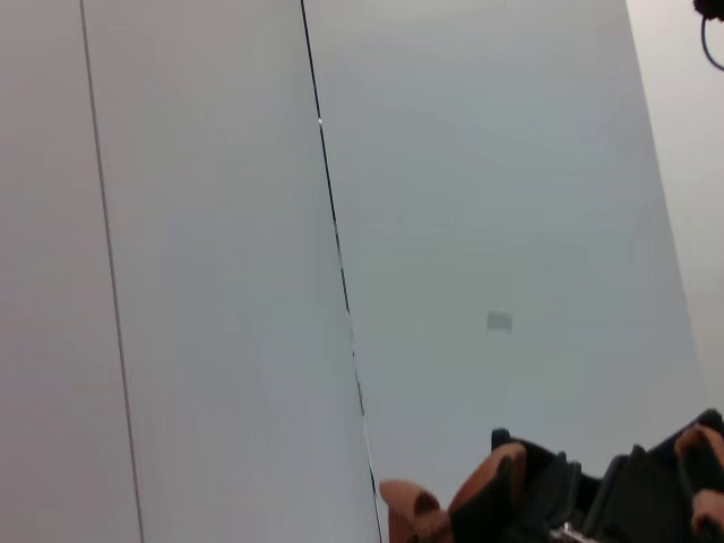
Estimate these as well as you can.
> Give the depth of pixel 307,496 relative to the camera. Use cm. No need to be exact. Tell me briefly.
79 cm or so.
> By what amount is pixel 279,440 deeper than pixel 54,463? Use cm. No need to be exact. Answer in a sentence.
Depth difference is 25 cm.
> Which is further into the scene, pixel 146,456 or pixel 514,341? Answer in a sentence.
Pixel 514,341 is the more distant one.
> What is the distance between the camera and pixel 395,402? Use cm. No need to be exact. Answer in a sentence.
Its depth is about 91 cm.
